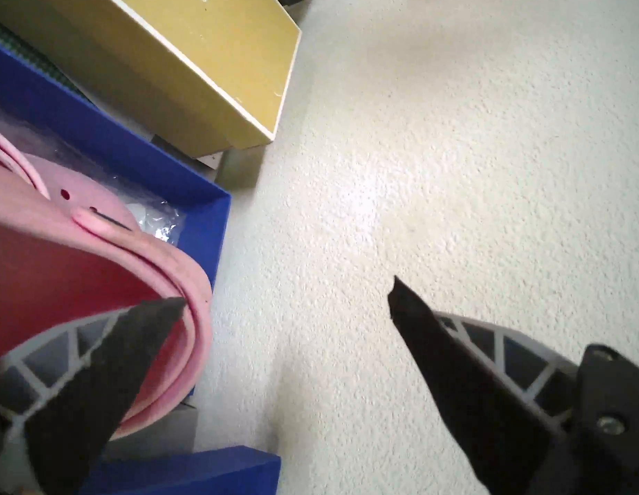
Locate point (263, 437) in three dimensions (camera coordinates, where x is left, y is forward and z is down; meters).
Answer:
(0.042, 0.258, 0.149)

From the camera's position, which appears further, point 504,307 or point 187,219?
point 187,219

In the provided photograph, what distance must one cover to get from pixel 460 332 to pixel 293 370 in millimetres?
206

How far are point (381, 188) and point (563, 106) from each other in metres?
0.16

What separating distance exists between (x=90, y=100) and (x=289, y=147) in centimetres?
20.9

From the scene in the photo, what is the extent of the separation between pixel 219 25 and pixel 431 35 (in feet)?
0.76

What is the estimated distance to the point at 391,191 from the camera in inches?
11.42

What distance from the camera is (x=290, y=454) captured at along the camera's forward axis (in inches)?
9.61

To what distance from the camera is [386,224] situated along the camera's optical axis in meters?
0.28

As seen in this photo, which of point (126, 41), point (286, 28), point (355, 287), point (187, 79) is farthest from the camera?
point (286, 28)

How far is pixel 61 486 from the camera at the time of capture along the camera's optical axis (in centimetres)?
5.7

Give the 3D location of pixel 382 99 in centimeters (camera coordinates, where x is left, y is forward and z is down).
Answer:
(-6.7, 33.6, -15.1)

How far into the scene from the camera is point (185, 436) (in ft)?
0.66

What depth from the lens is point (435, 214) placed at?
0.864 ft

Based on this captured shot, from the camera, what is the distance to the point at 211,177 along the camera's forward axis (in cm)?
35.9

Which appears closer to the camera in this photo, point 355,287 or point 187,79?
point 187,79

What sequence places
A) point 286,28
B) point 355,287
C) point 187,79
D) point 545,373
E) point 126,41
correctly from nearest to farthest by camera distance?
point 545,373
point 126,41
point 187,79
point 355,287
point 286,28

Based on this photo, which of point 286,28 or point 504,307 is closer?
point 504,307

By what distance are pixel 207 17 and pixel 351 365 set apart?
282 mm

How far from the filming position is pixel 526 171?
0.24 meters

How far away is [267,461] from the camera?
0.731ft

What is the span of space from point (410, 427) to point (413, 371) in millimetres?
35

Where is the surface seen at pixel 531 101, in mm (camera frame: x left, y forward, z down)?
(-174, 255, -116)
